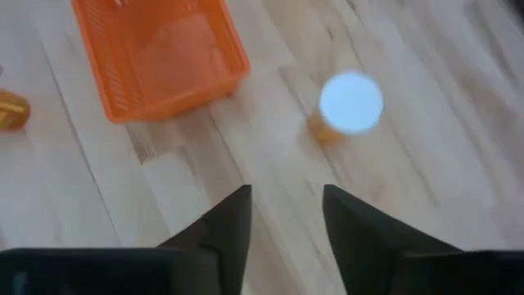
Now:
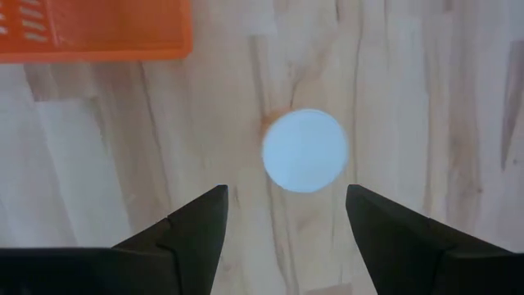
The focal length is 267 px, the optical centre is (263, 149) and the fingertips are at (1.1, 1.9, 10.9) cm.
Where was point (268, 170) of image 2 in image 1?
[332, 121]
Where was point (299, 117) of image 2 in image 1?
[338, 83]
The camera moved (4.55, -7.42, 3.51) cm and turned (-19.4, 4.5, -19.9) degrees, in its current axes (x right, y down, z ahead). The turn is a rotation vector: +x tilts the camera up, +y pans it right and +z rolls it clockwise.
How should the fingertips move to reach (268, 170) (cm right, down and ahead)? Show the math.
Match in image 1: (332, 121)
Lens distortion: small
Without the rotation = (332, 121) rotated by (19.4, -4.5, 19.9) degrees = (337, 50)
Shift in y = 50 - 170 = -120 px
Pixels from centre = 50 - 149 = -99 px
Depth = (focal length * move down - pixels from centre * move ahead) / shift = (267 * (-7.42) - (-99) * 3.51) / (-120) = (-1981.14 - (-347.49)) / (-120) = -1633.65 / (-120) = 13.6 cm
Right of the camera = (x - centre x) * depth / focal length = (268 - 263) * 13.6 / 267 = 0.3 cm
Down from the camera = (y - centre y) * depth / focal length = (170 - 149) * 13.6 / 267 = 1.1 cm
Offset = (right, down, depth) - fingertips = (0.3, 1.1, 13.6) - (1.1, 1.9, 10.9) = (-0.8, -0.8, 2.7) cm
Would closing now pinch that exact spot? no
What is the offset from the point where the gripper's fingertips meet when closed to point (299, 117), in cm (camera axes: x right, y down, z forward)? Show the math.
Match in image 1: (338, 83)
Lens distortion: small
Without the rotation = (338, 83) rotated by (19.4, -4.5, 19.9) degrees = (361, 11)
Shift in y = 11 - 117 = -106 px
Pixels from centre = 11 - 149 = -138 px
Depth = (focal length * move down - pixels from centre * move ahead) / shift = (267 * (-7.42) - (-138) * 3.51) / (-106) = (-1981.14 - (-484.38)) / (-106) = -1496.76 / (-106) = 14.1 cm
Right of the camera = (x - centre x) * depth / focal length = (299 - 263) * 14.1 / 267 = 1.9 cm
Down from the camera = (y - centre y) * depth / focal length = (117 - 149) * 14.1 / 267 = -1.7 cm
Offset = (right, down, depth) - fingertips = (1.9, -1.7, 14.1) - (1.1, 1.9, 10.9) = (0.8, -3.6, 3.2) cm
Would closing now pinch that exact spot? no
